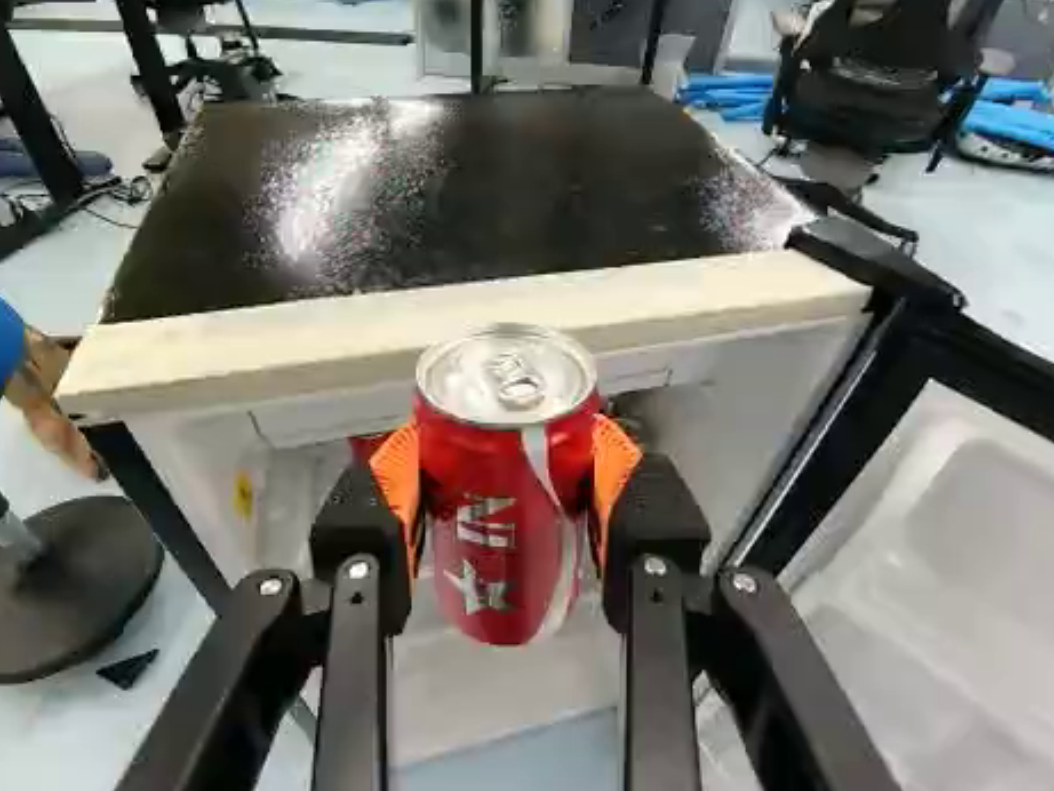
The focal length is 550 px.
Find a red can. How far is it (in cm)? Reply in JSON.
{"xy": [513, 545], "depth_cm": 17.0}
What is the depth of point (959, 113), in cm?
161.9
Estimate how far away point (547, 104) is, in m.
0.552
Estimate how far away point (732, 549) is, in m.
0.505
